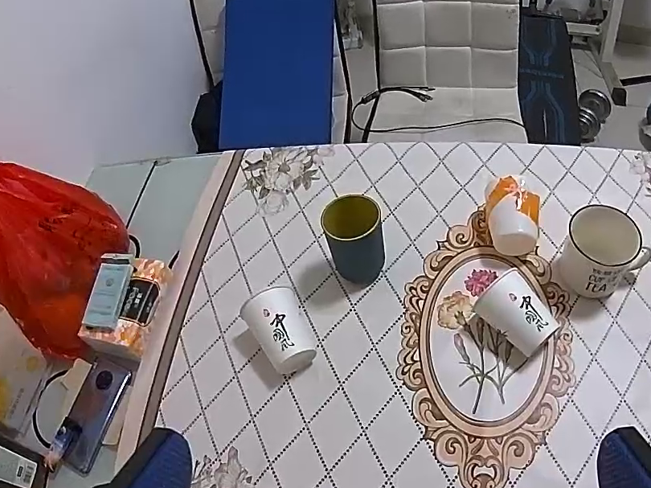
Hey, how wide's the white paper cup seen at <271, 314>?
(a) 1.5 cm
(b) 3.0 cm
(c) 0.7 cm
(d) 6.2 cm
-> d
how far between the white enamel mug seen at <606, 249> and the red plastic bag seen at <34, 235>
(a) 143.3 cm
(b) 73.0 cm
(c) 281.1 cm
(d) 37.2 cm
-> b
Need to know how long the white paper cup seen at <271, 314> is before moving on.
(a) 21.3 cm
(b) 9.8 cm
-> b
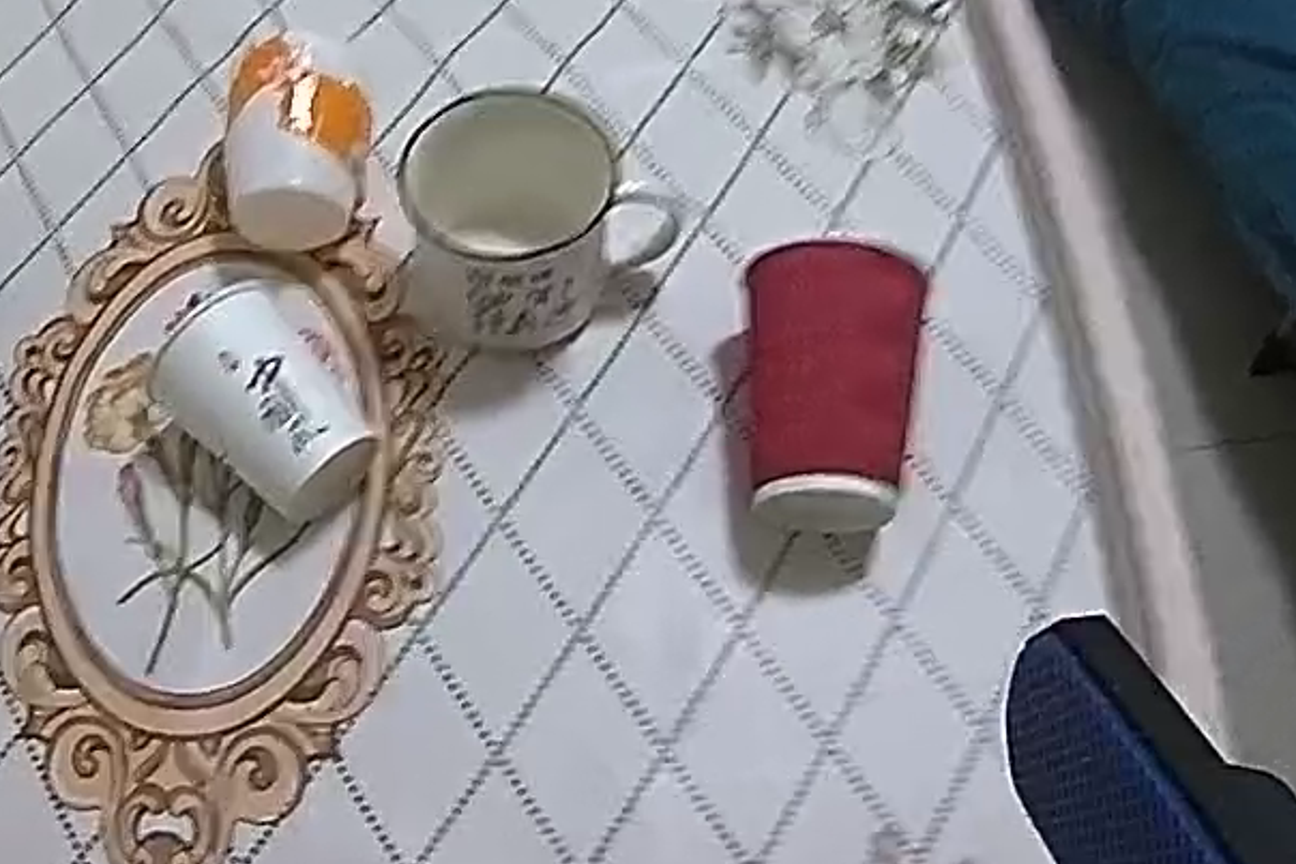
Hey, how wide's the red paper cup seen at <831, 314>?
(a) 4.4 cm
(b) 11.0 cm
(c) 6.9 cm
-> c
how far between the orange-and-white cup seen at <295, 101> and the red paper cup seen at <831, 314>
(a) 10.9 cm
(b) 7.0 cm
(c) 17.0 cm
(d) 26.5 cm
-> d
Need to know how long the red paper cup seen at <831, 314> is before moving on.
(a) 12.0 cm
(b) 23.7 cm
-> a
